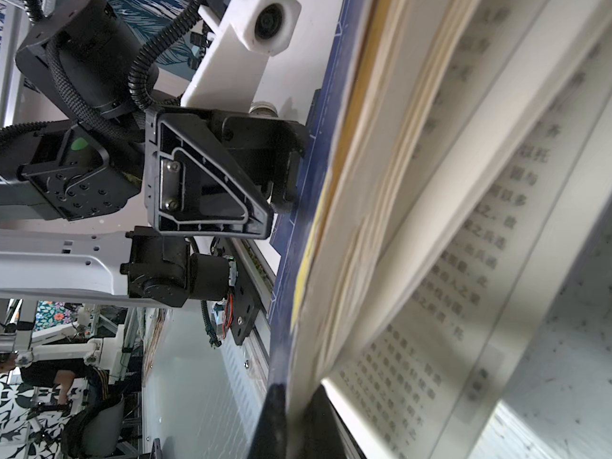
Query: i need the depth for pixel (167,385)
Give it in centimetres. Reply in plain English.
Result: Looks like 69.1 centimeters.
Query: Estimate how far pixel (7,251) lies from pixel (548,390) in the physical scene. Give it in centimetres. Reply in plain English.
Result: My estimate is 47.3 centimeters.
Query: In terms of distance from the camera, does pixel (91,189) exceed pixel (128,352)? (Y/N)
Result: N
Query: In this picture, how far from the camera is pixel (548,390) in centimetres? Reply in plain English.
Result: The depth is 16.1 centimeters.
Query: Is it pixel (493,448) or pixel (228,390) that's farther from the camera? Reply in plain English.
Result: I think pixel (228,390).
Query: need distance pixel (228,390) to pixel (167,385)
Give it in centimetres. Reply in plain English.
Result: Roughly 33.4 centimeters in a straight line.
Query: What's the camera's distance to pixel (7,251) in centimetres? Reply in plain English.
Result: Looks like 33.3 centimeters.
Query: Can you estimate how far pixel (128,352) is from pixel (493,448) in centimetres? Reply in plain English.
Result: Best guess: 132.2 centimeters.
